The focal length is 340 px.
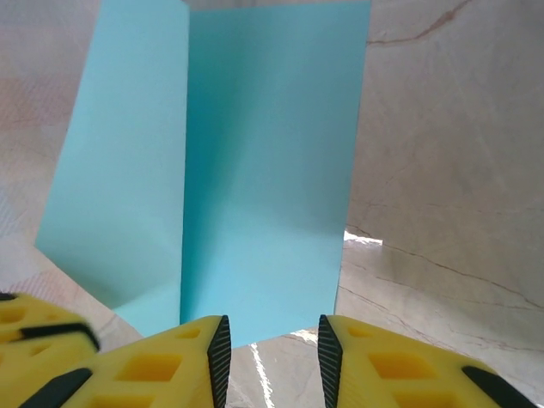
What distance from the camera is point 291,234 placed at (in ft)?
0.390

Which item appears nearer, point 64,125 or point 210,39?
point 210,39

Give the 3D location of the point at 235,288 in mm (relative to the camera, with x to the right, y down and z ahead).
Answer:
(-16, 37, 149)

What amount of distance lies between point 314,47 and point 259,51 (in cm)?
1.9

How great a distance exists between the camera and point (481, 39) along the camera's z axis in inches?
2.71

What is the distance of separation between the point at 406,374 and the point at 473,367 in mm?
13

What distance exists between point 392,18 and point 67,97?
0.173m

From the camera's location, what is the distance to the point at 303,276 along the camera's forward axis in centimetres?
12.3

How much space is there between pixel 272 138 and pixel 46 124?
0.569 ft

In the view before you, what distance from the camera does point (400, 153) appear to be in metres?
0.087

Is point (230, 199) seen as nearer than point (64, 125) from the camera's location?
Yes

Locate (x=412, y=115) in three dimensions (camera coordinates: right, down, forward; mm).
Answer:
(34, -21, 82)

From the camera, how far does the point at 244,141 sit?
0.116 metres

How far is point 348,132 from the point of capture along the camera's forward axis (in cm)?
9.3

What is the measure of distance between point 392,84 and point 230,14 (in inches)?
2.13

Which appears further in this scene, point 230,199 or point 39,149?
point 39,149

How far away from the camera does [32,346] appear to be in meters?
0.108

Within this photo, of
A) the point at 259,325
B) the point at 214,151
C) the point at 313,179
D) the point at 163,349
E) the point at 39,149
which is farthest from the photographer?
the point at 39,149

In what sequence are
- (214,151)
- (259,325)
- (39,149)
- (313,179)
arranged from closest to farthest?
1. (313,179)
2. (214,151)
3. (259,325)
4. (39,149)

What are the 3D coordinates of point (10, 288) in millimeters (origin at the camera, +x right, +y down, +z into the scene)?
(-379, 122, 481)

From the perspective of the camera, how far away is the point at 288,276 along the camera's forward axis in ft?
0.418

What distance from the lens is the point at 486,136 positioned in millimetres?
74
